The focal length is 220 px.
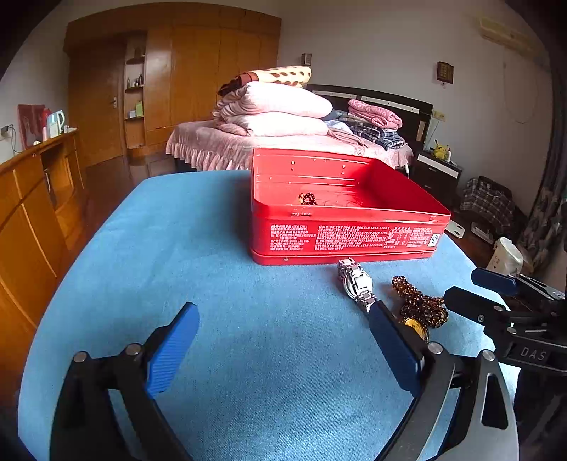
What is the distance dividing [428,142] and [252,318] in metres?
2.59

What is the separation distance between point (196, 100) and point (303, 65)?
68.56 inches

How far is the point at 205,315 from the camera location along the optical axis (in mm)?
163

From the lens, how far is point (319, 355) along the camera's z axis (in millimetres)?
143

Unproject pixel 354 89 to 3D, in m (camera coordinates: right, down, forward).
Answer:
(0.920, -1.954, 2.197)

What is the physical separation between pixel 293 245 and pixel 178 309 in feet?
0.40

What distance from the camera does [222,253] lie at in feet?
0.75

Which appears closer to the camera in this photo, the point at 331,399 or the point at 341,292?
the point at 331,399

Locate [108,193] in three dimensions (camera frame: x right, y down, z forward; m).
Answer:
(-1.715, -0.469, 1.583)

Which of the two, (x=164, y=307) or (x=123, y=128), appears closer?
(x=164, y=307)

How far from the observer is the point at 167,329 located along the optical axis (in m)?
0.08

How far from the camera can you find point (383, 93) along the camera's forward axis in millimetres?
1948

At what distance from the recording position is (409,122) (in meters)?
1.87

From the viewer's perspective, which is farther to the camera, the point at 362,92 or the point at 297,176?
the point at 362,92

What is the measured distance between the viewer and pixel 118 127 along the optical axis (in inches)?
90.45

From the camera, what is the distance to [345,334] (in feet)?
0.52

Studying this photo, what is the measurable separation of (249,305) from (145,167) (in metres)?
2.86

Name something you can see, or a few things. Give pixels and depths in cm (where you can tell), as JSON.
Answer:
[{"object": "brown bead necklace", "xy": [419, 304]}, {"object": "silver watch", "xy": [356, 283], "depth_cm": 18.7}, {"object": "red tin box", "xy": [347, 237], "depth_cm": 20.9}, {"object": "blue-covered table", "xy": [212, 248], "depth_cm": 23.3}]
